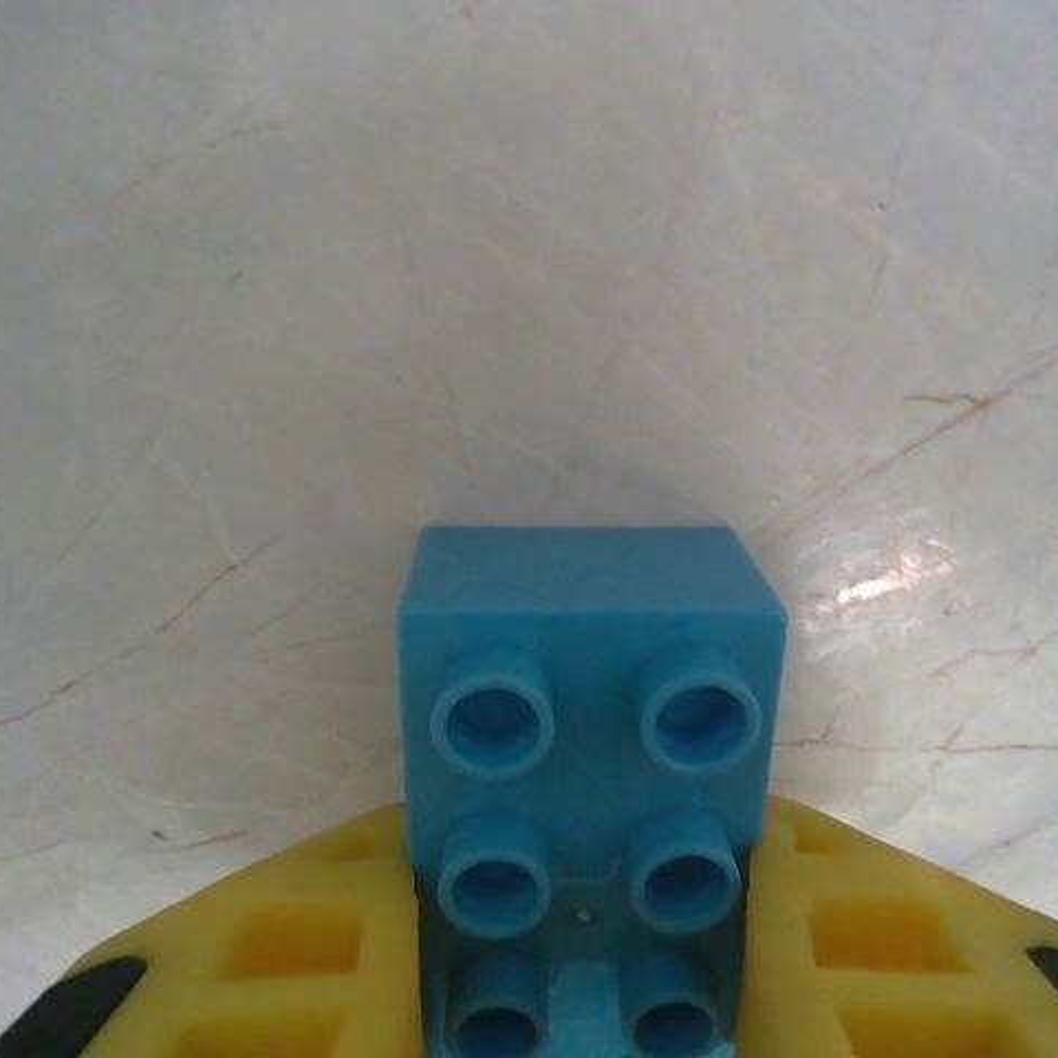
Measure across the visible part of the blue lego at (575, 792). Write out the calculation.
Physical size ≈ 3.1 cm
Edge pixels: (406, 792), (765, 792)
Size in pixels = 765 - 406 = 359 px
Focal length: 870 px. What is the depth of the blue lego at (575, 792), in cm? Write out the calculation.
Distance from the camera = focal length × physical size / size in pixels = 870 × 3.1 / 359 = 7.5 cm
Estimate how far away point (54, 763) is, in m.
0.092
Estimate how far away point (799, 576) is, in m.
0.089
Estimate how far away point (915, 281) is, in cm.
8.0
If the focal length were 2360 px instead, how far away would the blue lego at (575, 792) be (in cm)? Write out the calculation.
Distance from the camera = focal length × physical size / size in pixels = 2360 × 3.1 / 359 = 20.4 cm
